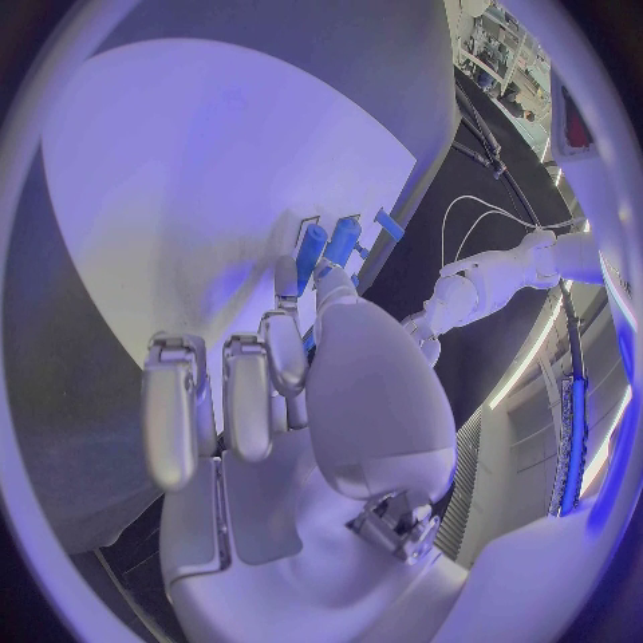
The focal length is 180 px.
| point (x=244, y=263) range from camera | 105 mm |
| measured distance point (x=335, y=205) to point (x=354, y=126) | 57 mm |
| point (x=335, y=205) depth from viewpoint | 145 mm |
